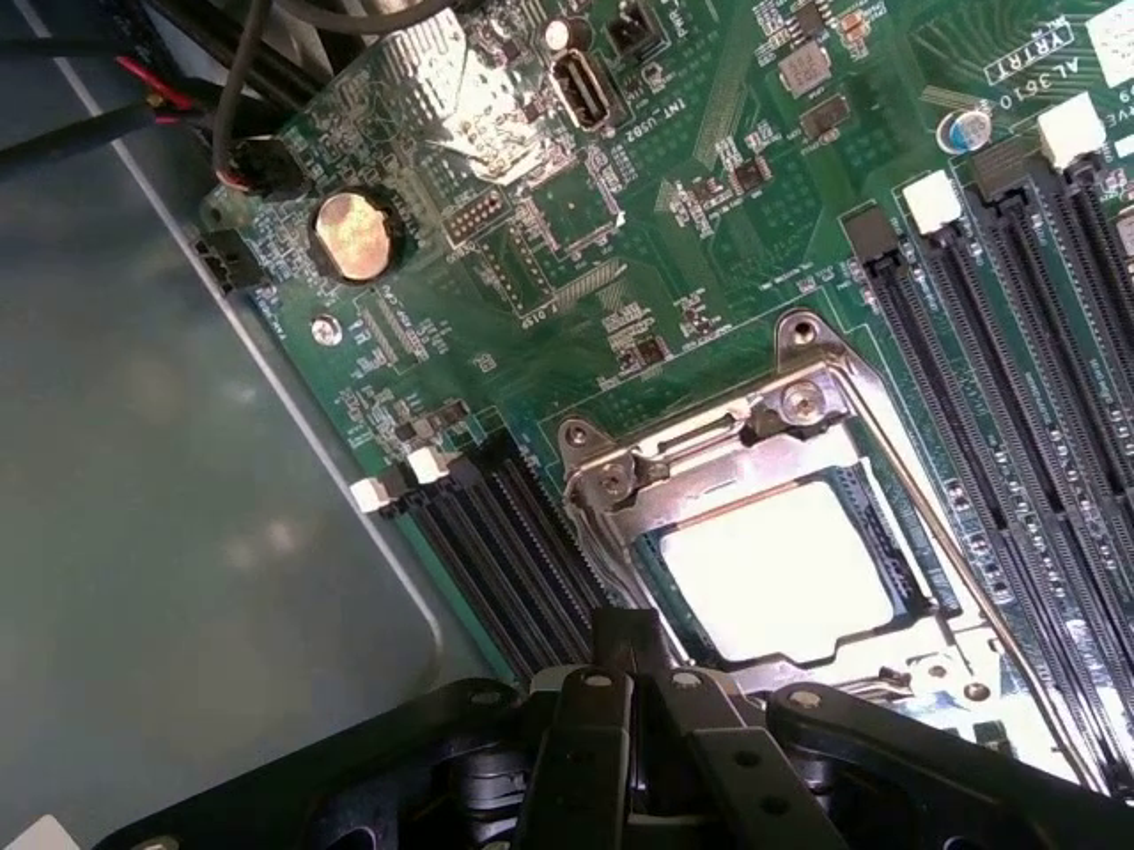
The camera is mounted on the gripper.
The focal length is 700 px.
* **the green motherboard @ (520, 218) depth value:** 15.1 centimeters
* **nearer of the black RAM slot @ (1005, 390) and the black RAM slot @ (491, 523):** the black RAM slot @ (1005, 390)
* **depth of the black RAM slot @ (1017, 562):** 14.3 centimeters
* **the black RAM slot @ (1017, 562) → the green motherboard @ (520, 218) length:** 12.7 centimeters
